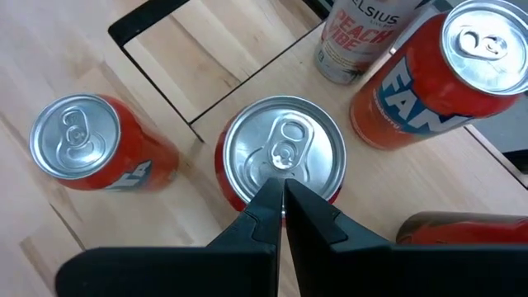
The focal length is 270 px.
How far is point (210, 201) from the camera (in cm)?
27.6
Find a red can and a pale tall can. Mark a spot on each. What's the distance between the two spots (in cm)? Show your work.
Red can: pixel (97, 149), depth ≈ 16.2 cm
Pale tall can: pixel (367, 23), depth ≈ 17.0 cm
Gap across the image ≈ 18.6 cm
Depth gap = 17.0 - 16.2 = 0.8 cm
Straight-line distance = √(gap across the image² + depth gap²) = √(18.6² + 0.8²) = 18.6 cm
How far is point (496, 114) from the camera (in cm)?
14.2
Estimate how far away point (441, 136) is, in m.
0.251
